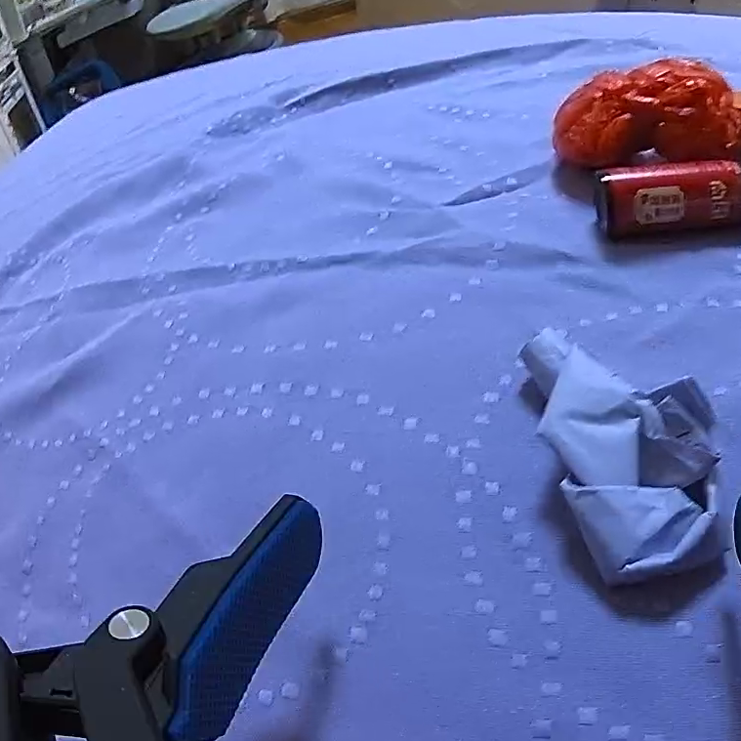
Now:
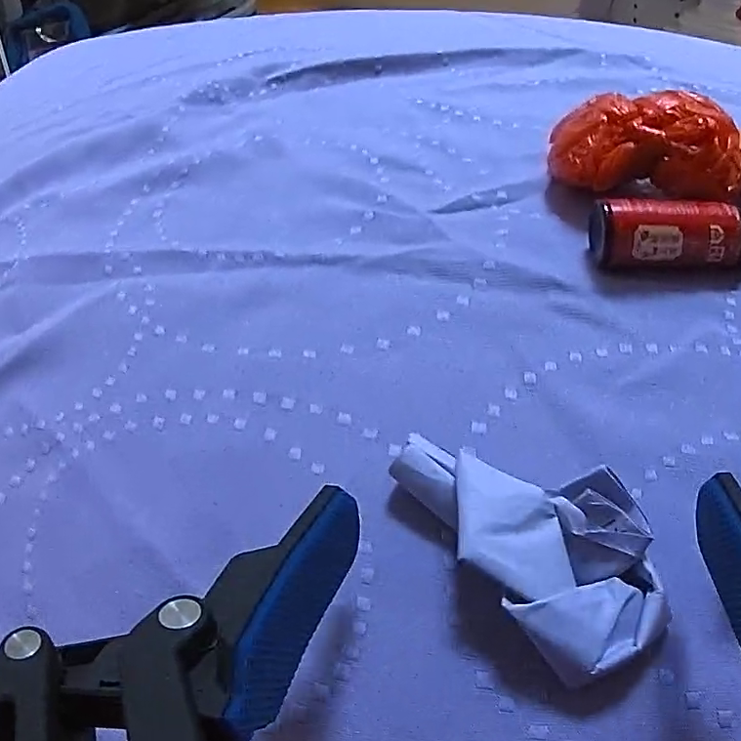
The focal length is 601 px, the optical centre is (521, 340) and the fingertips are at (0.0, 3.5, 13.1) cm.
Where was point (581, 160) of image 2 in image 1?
[580, 137]
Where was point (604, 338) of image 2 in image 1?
[614, 302]
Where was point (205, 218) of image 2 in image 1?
[232, 235]
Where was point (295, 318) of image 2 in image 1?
[317, 315]
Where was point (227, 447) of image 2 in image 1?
[255, 435]
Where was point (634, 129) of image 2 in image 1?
[627, 101]
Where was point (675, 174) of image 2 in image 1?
[673, 138]
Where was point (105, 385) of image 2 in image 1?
[145, 392]
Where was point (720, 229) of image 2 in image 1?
[721, 185]
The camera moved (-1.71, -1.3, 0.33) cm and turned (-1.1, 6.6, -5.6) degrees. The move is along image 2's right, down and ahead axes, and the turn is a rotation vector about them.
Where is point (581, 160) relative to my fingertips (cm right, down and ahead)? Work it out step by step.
Match in image 1: (580, 137)
Lens distortion: small
Corrected for the turn = (580, 137) rotated by (1.1, -6.6, 5.6) degrees = (531, 129)
Parallax in x = 531 - 581 = -50 px
Pixels from centre = 531 - 521 = 10 px
Depth = (focal length * move right - pixels from centre * move ahead) / parallax = (601 * (-1.71) - 10 * 0.33) / (-50) = (-1027.71 - 3.3) / (-50) = -1031.01 / (-50) = 20.6 cm
Right of the camera ≈ 2.1 cm
Down from the camera ≈ -6.4 cm
From the fingertips = (right, down, depth) - fingertips = (2.1, -6.4, 20.6) - (0.0, 3.5, 13.1) = (2.1, -9.9, 7.5) cm
Would the fingertips close on that exact spot? no
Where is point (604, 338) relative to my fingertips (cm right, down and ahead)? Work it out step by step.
Match in image 1: (614, 302)
Lens distortion: small
Corrected for the turn = (614, 302) rotated by (1.1, -6.6, 5.6) degrees = (548, 297)
Parallax in x = 548 - 604 = -56 px
Pixels from centre = 548 - 521 = 27 px
Depth = (focal length * move right - pixels from centre * move ahead) / parallax = (601 * (-1.71) - 27 * 0.33) / (-56) = (-1027.71 - 8.91) / (-56) = -1036.62 / (-56) = 18.5 cm
Right of the camera = (x - centre x) * depth / focal length = (604 - 521) * 18.5 / 601 = 2.6 cm
Down from the camera = (y - centre y) * depth / focal length = (338 - 340) * 18.5 / 601 = -0.1 cm
From the fingertips = (right, down, depth) - fingertips = (2.6, -0.1, 18.5) - (0.0, 3.5, 13.1) = (2.6, -3.6, 5.4) cm
Would the fingertips close on that exact spot? no
